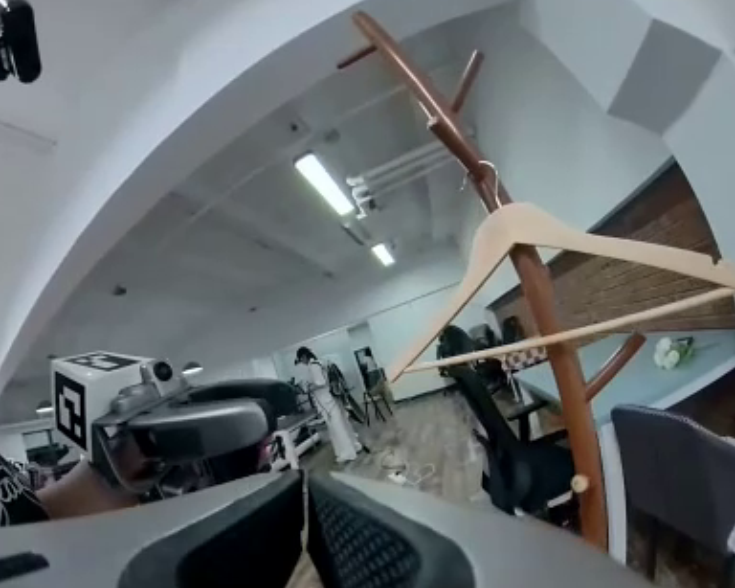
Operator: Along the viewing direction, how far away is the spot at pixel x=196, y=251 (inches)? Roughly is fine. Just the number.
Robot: 133
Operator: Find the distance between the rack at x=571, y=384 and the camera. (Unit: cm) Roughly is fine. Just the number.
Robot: 29
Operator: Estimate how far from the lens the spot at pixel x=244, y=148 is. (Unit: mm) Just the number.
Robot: 2363
